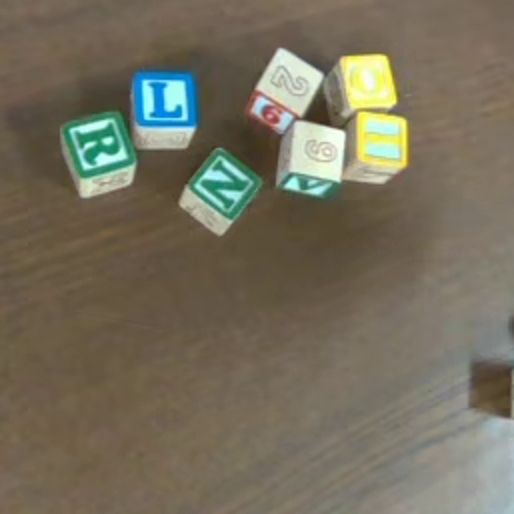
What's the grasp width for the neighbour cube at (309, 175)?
~33 millimetres

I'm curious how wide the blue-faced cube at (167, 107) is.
~32 millimetres

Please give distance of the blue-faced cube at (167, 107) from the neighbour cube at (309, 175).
~82 millimetres

